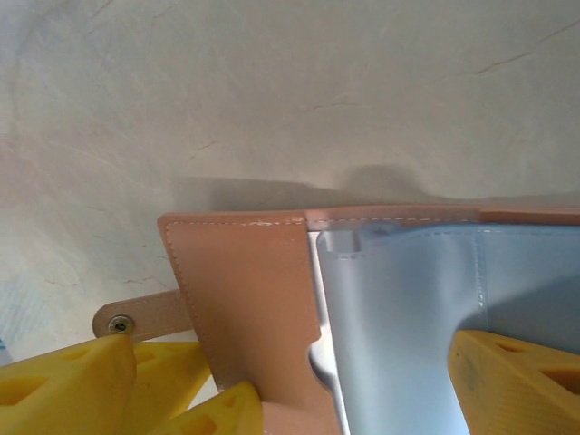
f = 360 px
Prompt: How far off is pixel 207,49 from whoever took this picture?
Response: Approximately 10.5 cm

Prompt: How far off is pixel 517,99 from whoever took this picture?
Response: Approximately 7.0 cm

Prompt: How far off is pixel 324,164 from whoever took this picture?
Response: Approximately 9.9 cm

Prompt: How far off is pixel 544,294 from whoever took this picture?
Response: Approximately 7.8 cm

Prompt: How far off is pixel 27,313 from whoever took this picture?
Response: Approximately 31.7 cm

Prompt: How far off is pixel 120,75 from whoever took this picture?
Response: Approximately 12.9 cm

